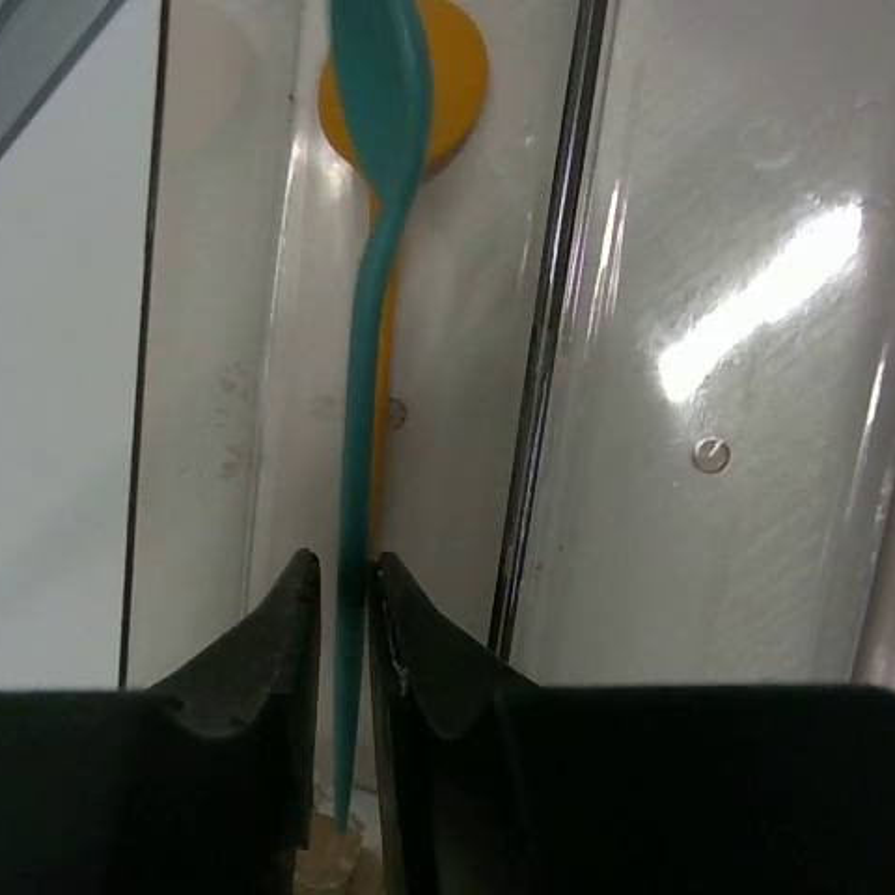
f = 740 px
teleop check: sideways distance from claw to the yellow plastic spoon located at x=459, y=84 (centimetres)? right 2.7 cm
If the gripper moves 15 cm in the direction it points, is it still short of the yellow plastic spoon located at x=459, y=84, or not? Answer yes or no. no
